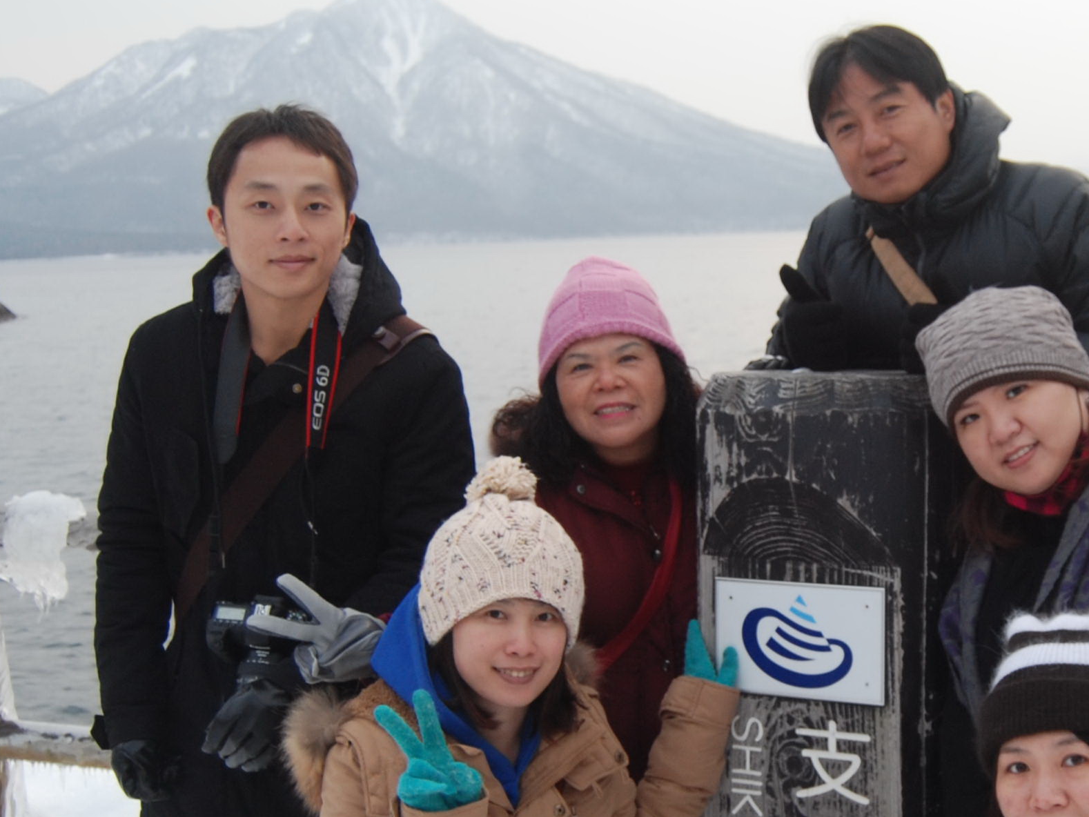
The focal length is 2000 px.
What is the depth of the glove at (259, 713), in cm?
252.7
